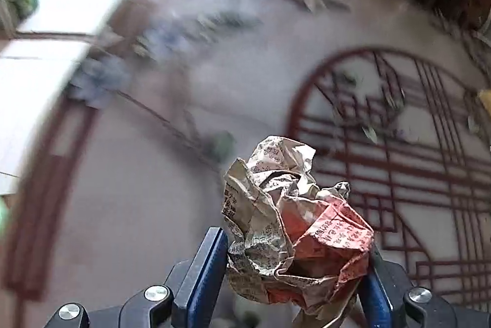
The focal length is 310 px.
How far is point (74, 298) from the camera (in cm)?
16.5
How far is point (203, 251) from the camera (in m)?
0.10
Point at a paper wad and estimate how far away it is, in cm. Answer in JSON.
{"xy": [299, 247], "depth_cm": 9.4}
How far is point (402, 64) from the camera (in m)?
0.41
